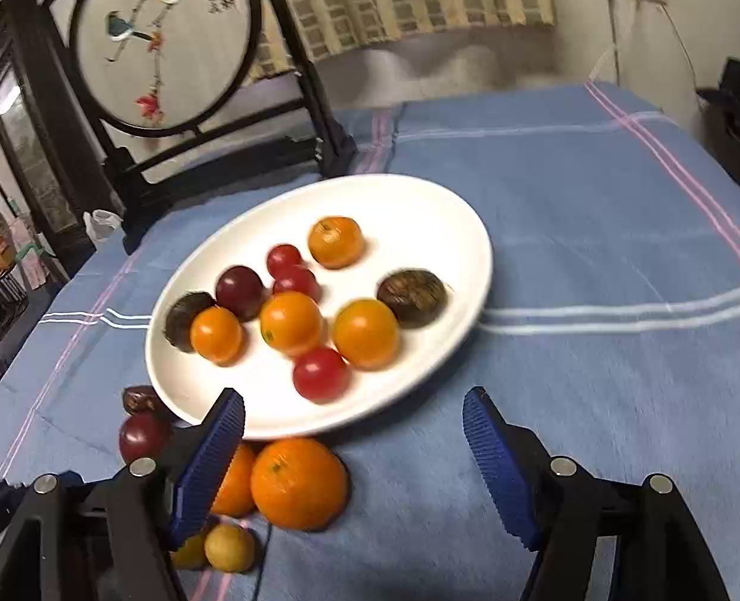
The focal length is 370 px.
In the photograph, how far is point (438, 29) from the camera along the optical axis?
75.5 cm

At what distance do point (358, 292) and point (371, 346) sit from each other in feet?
0.246

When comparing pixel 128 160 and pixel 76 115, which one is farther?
pixel 76 115

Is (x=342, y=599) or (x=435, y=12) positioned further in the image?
(x=435, y=12)

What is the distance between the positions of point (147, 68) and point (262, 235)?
301 mm

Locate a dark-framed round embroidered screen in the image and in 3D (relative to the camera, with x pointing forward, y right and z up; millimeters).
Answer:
(163, 30), at (308, -249, 331)

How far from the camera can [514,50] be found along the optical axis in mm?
794

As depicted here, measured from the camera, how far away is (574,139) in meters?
0.350

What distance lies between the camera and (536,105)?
44.4 centimetres

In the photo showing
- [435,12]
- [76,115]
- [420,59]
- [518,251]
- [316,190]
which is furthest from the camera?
[76,115]

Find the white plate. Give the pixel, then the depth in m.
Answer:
(413,207), 0.293 m

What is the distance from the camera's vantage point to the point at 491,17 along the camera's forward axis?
635 millimetres

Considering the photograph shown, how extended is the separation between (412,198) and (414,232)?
0.033 m

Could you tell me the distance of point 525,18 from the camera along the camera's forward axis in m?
0.633

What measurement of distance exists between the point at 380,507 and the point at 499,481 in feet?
0.300

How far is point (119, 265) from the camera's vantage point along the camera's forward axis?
44.4cm

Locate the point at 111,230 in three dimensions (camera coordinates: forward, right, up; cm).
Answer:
(106.6, -92.3, 25.0)

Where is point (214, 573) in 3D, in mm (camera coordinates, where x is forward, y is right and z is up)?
(141, -80, -144)

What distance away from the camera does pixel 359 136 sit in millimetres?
503
